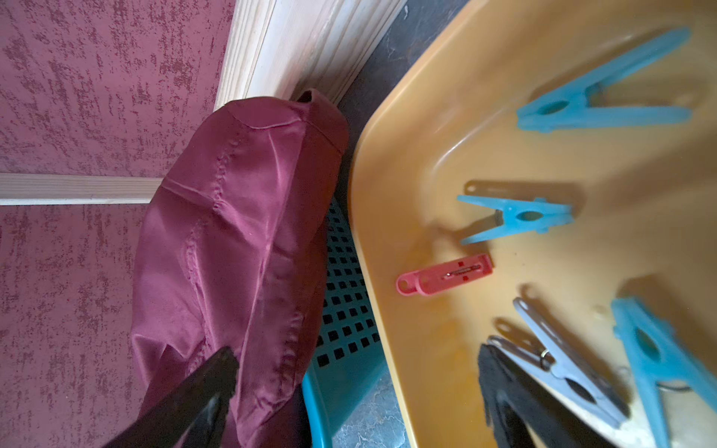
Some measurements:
Is the claw currently positioned right of the red clip? Answer yes or no.

No

Determine if the yellow tray at (444,145) sits right or left of the clothespin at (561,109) in the picture.

left

Going by the photo, to move the teal basket at (347,367) to where the clothespin is, would you go right or left?

right

On the screen, to get to the teal basket at (347,367), which vertical direction does the yellow tray at (444,145) need to take?

down

In screen terms, is the red clip up or down from the yellow tray at (444,145)?

down

Which vertical direction in image space increases the gripper's clearance from the clothespin?

down

